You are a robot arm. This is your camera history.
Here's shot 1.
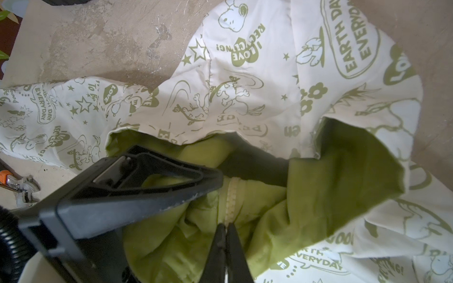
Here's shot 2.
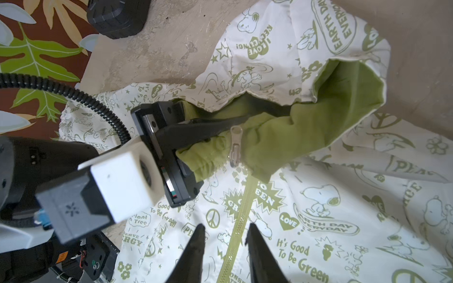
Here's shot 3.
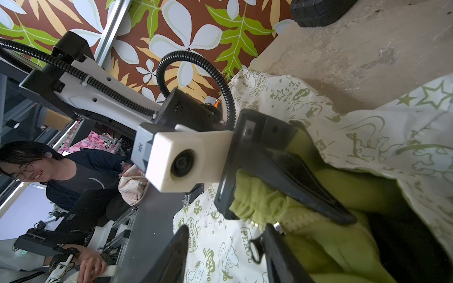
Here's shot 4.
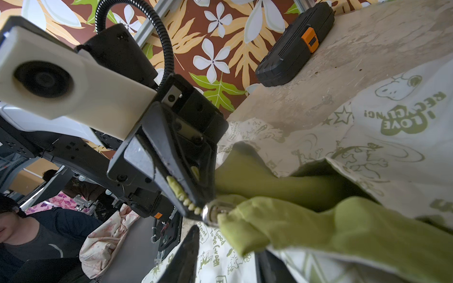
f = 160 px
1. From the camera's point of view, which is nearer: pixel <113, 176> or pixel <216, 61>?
pixel <113, 176>
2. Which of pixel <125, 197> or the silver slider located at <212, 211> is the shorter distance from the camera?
the silver slider located at <212, 211>
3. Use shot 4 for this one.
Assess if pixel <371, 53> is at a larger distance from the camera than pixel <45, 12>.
no
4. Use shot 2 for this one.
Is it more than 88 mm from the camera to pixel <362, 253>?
yes
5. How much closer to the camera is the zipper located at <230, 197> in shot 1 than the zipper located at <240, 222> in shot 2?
161 mm
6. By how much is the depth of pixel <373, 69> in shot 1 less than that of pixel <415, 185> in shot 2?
68 mm
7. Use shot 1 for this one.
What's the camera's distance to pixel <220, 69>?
193 mm
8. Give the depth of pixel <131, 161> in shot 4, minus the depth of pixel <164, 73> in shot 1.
-151 mm
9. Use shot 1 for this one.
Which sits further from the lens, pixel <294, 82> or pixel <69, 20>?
pixel <69, 20>
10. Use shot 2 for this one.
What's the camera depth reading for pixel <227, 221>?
280 mm
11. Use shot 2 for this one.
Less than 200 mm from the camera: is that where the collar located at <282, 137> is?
yes
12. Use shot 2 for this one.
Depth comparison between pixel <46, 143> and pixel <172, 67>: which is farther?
pixel <172, 67>
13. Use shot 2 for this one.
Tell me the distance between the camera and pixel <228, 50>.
269 mm
